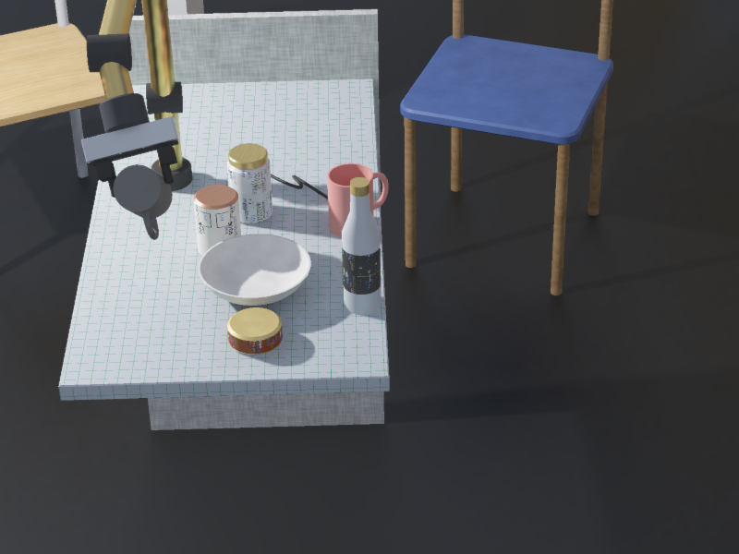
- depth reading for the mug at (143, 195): 248 centimeters
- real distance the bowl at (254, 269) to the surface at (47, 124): 233 centimeters
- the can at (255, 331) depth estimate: 272 centimeters
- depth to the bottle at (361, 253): 274 centimeters
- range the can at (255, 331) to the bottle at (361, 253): 20 centimeters
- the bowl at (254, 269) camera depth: 291 centimeters
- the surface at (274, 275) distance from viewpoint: 290 centimeters
